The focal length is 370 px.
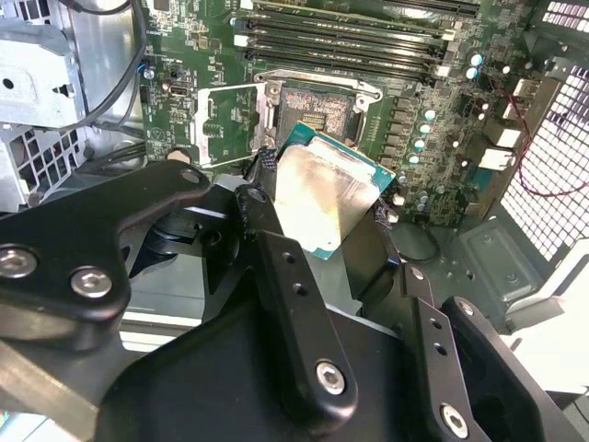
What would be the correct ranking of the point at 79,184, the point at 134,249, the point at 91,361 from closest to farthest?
the point at 91,361 < the point at 134,249 < the point at 79,184

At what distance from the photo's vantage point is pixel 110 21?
27.6 centimetres

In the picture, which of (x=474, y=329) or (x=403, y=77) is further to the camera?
(x=403, y=77)

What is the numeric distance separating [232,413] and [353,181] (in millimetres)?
100

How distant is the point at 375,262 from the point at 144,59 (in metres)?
0.246

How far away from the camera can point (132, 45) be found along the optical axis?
28.6cm

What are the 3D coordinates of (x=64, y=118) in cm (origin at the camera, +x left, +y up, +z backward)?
(14.1, 6.3, -22.4)

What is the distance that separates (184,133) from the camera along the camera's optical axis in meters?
0.314

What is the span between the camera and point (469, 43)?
10.55 inches

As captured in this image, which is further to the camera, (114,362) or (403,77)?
(403,77)

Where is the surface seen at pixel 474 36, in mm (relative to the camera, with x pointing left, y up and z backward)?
(-133, 134, -265)

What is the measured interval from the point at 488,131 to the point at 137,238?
298 mm

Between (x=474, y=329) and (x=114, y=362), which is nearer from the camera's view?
(x=114, y=362)

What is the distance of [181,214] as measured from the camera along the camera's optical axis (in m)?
0.100

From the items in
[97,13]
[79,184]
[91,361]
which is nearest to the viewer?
[91,361]

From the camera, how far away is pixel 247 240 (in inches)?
3.68

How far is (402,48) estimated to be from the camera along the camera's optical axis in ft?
0.881

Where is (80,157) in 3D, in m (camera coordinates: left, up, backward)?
(0.194, 0.056, -0.331)

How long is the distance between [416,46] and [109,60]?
241mm

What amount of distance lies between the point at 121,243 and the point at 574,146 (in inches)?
10.80

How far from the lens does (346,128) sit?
305mm

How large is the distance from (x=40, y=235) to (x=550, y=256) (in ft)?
0.931

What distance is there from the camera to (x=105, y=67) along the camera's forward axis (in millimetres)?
297
